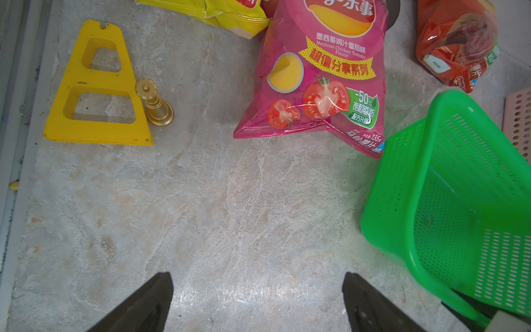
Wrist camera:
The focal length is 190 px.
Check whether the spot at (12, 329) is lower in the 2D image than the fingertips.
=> yes
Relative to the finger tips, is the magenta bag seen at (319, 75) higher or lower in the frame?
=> higher
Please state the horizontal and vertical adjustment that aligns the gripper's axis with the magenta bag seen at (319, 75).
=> 6.6 cm right and 8.6 cm up
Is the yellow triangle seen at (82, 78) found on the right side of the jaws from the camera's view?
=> no
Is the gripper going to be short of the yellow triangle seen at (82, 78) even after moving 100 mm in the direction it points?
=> yes
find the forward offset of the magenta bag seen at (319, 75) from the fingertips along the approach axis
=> approximately 16.0 cm
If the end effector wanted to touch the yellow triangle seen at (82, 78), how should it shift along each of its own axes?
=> 19.0 cm left, 8.3 cm up and 15.9 cm forward
